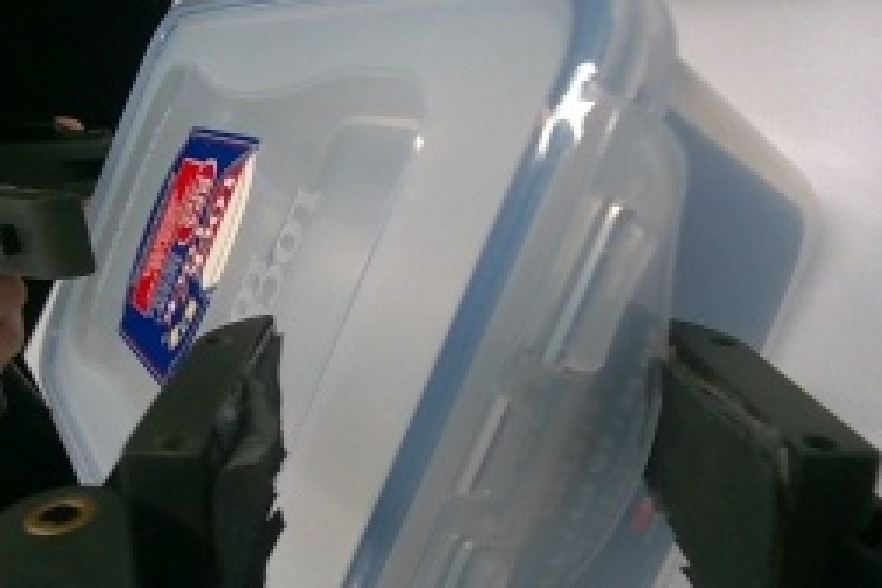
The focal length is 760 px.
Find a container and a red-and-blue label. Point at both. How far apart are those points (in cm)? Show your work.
Container: pixel (390, 176), depth ≈ 11.0 cm
Red-and-blue label: pixel (201, 204), depth ≈ 16.4 cm
Offset across the image ≈ 4.2 cm
Depth offset = 16.4 - 11.0 = 5.4 cm
Distance = √(offset across the image² + depth offset²) = √(4.2² + 5.4²) = 6.8 cm
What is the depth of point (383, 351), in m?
0.102
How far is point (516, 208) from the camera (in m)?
0.083
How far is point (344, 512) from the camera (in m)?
0.090
